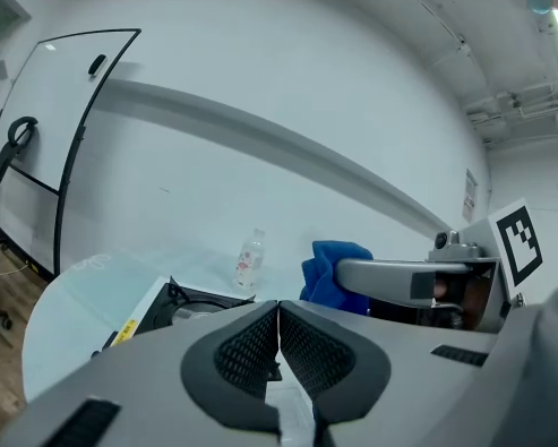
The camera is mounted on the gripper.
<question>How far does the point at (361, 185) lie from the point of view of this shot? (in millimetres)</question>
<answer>1072 mm</answer>
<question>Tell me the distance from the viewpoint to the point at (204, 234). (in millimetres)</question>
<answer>885 mm</answer>
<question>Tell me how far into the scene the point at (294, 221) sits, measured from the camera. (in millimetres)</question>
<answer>992 mm</answer>
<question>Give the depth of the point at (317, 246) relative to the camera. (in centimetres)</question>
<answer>15.0 cm</answer>
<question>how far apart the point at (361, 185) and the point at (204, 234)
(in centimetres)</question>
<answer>103.3 cm</answer>
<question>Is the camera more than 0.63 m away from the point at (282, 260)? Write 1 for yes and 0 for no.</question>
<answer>1</answer>
